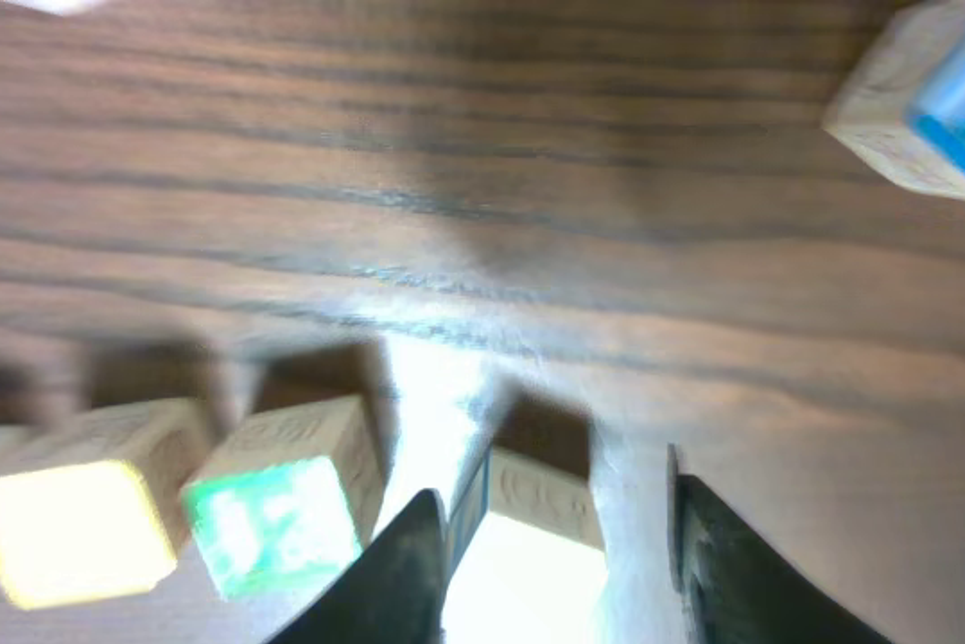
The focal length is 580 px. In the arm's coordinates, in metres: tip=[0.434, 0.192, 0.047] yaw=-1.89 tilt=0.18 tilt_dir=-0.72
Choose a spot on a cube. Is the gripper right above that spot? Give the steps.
Cube: pixel (81, 526)
Where the gripper would land: (529, 398)
Gap right in the picture: about -0.094 m
Gap up in the picture: about -0.014 m
Picture right, in the arm's axes = (cos(yaw), sin(yaw)) = (cos(-1.89), sin(-1.89)) = (-0.314, -0.949)
Picture up, in the arm's axes = (-sin(yaw), cos(yaw)) = (0.949, -0.314)
Move = gap right * picture right + gap up * picture up = -0.094 * (-0.314, -0.949) + (-0.014) * (0.949, -0.314) = (0.016, 0.094) m
Goal = tip + move = (0.434, 0.192) + (0.016, 0.094) = (0.450, 0.286) m
Distance to move = sqrt(0.016^2 + 0.094^2) = 0.095 m
Lined up (within 0.02 m)? 0.095 >= 0.02, so no
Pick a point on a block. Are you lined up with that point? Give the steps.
Block: pixel (286, 490)
Where the gripper would land: (529, 398)
Gap right in the picture: about -0.051 m
Gap up in the picture: about -0.007 m
Picture right, in the arm's axes = (cos(yaw), sin(yaw)) = (cos(-1.89), sin(-1.89)) = (-0.314, -0.949)
Picture up, in the arm's axes = (-sin(yaw), cos(yaw)) = (0.949, -0.314)
Move = gap right * picture right + gap up * picture up = -0.051 * (-0.314, -0.949) + (-0.007) * (0.949, -0.314) = (0.009, 0.051) m
Goal = tip + move = (0.434, 0.192) + (0.009, 0.051) = (0.443, 0.243) m
Distance to move = sqrt(0.009^2 + 0.051^2) = 0.052 m
Lined up (within 0.02 m)? 0.052 >= 0.02, so no
